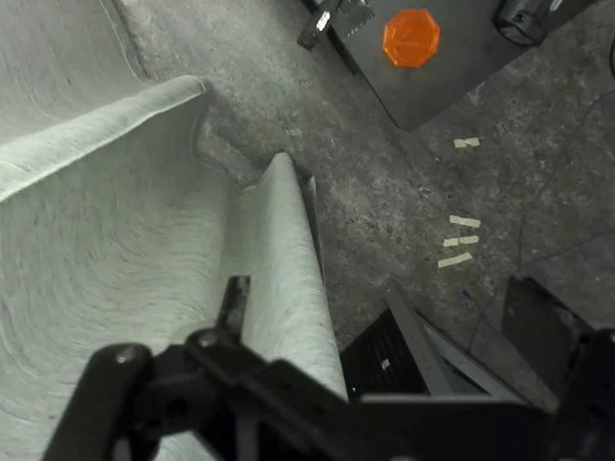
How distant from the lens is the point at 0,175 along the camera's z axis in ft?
1.19

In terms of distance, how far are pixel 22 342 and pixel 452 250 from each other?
4.947 feet

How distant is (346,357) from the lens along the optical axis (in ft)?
5.95

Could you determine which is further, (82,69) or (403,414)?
(82,69)

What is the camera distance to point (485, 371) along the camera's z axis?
1.75 meters

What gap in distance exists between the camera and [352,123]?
1532 millimetres

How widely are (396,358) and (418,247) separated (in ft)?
1.30

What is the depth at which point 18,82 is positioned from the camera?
0.71 meters

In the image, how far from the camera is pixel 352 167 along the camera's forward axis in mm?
1580

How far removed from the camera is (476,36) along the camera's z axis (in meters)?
0.57

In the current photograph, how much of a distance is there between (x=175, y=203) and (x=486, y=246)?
1.18 meters

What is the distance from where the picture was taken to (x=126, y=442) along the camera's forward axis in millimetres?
85

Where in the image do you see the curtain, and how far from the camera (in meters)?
(64,274), 0.474 meters

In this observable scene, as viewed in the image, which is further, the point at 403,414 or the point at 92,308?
the point at 92,308

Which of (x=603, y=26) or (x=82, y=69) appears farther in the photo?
(x=603, y=26)

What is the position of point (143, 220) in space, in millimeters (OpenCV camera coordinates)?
(-268, -16, 756)

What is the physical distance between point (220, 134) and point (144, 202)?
77.7 centimetres

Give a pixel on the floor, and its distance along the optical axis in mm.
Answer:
(359, 191), 1608 mm

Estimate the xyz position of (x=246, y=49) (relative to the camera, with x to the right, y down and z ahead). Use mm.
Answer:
(-187, -558, 1441)
